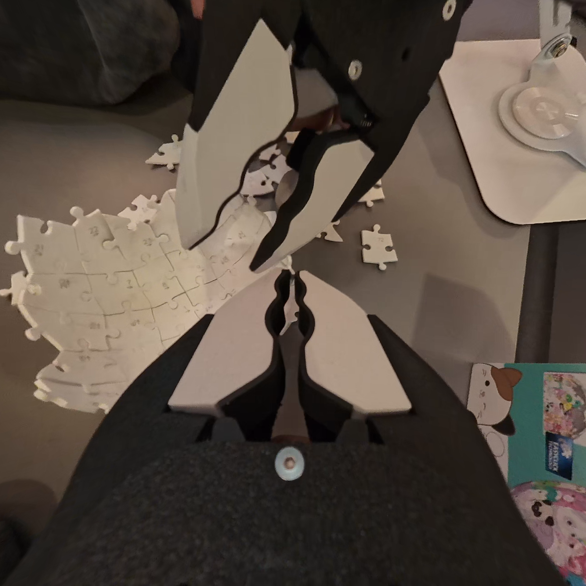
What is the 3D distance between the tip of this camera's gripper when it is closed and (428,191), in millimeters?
170

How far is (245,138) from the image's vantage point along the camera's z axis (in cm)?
9.8

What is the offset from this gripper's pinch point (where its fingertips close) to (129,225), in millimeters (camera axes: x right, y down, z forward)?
(-96, -30, 2)

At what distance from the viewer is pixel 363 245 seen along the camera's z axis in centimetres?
20.7

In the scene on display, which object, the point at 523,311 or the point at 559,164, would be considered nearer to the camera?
the point at 523,311

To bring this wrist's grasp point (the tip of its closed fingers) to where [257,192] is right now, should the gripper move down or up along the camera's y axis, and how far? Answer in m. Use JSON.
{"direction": "up", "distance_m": 0.078}

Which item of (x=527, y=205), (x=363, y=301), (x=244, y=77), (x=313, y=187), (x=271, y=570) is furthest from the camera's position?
(x=527, y=205)

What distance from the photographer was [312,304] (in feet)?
0.326

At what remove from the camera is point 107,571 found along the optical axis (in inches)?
1.45

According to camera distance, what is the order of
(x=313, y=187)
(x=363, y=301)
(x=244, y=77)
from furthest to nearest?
(x=363, y=301), (x=313, y=187), (x=244, y=77)

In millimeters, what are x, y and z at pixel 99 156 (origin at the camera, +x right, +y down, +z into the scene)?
(-173, -122, 220)

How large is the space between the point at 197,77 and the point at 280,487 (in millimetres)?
118

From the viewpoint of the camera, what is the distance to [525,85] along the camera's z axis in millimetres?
252

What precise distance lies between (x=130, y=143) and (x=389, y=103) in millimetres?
230

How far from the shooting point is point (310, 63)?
0.305ft

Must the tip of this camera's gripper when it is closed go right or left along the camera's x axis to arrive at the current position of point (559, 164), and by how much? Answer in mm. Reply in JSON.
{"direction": "right", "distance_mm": 254}

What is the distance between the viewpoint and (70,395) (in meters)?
0.105

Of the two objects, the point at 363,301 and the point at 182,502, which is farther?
the point at 363,301

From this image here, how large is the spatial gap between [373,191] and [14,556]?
348mm

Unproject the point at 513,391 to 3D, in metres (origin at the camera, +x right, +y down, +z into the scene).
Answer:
(0.130, 0.058, 0.145)

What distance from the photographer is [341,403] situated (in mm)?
64

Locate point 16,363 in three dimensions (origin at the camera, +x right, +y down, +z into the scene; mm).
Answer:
(-194, 49, 172)

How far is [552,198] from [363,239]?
0.182 m

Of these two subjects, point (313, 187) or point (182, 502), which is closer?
point (182, 502)

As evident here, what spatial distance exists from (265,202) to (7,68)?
22.9 centimetres

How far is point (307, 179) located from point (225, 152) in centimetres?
4.3

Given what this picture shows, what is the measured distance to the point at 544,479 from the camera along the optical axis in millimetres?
116
